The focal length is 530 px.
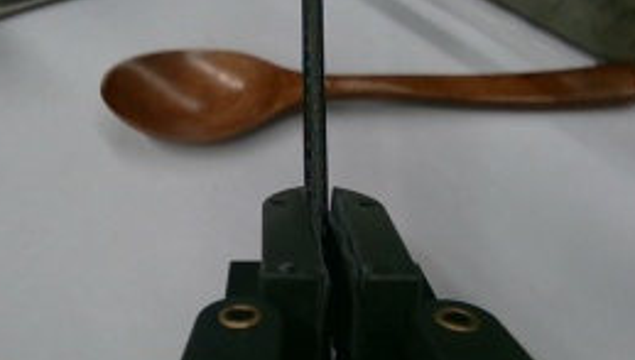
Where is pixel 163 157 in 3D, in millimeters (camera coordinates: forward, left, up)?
(189, 56, 8)

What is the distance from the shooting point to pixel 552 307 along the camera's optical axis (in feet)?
0.49

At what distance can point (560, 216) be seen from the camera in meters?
0.16

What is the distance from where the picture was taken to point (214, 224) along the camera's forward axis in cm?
17.2

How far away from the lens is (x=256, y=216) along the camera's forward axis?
17.3cm

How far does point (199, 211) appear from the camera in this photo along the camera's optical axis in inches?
6.90

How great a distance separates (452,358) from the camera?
6.2 centimetres

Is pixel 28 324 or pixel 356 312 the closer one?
pixel 356 312

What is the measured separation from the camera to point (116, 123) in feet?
0.66

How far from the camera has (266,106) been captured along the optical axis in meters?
0.18

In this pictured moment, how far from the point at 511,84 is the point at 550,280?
68mm

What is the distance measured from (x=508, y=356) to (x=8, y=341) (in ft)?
0.50

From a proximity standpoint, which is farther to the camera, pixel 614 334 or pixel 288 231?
pixel 614 334

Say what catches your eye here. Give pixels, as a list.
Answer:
- thin black chopstick [312, 45]

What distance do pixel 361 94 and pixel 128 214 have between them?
90 mm

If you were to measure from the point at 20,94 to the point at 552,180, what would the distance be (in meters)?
0.20

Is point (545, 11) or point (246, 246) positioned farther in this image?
point (545, 11)

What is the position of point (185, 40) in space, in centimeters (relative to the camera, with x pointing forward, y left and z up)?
(22.2, 5.6, 5.9)
